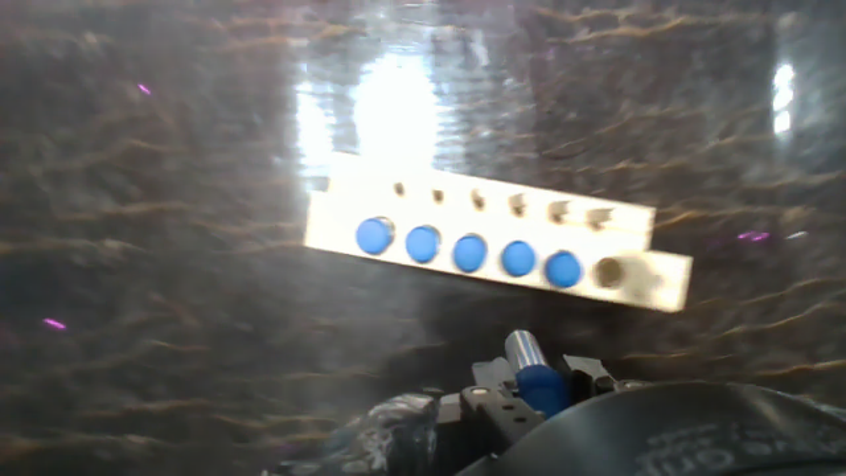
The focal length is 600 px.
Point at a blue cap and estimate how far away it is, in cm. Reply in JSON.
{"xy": [562, 270], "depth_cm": 35.2}
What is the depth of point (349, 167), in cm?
44.3
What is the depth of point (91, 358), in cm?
45.1
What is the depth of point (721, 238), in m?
0.460
